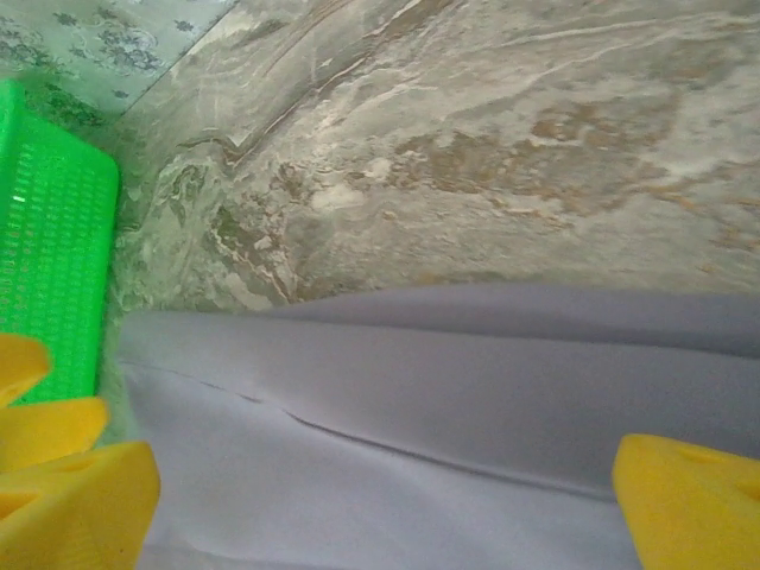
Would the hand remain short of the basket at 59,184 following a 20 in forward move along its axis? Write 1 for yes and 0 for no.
0
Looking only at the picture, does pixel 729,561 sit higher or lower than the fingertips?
lower
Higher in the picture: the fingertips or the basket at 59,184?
the basket at 59,184
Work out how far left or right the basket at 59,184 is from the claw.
left: 0.267 m
